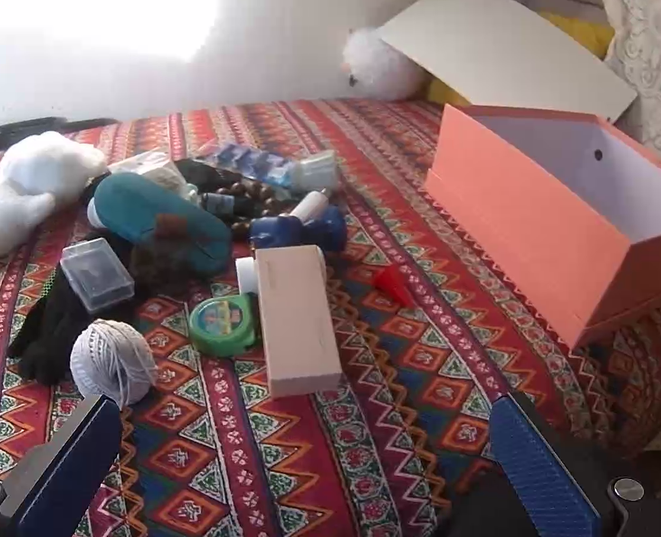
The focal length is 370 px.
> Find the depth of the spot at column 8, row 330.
Approximately 26.5 centimetres.
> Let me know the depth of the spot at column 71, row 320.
Approximately 25.2 centimetres.
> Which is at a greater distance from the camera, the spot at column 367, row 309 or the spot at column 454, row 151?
The spot at column 454, row 151.
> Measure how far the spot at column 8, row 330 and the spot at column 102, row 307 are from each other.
Approximately 12.4 centimetres.
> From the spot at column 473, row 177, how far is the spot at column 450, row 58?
Approximately 36.4 centimetres.
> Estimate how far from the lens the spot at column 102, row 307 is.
Approximately 27.4 centimetres.
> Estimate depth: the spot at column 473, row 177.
Approximately 42.1 centimetres.
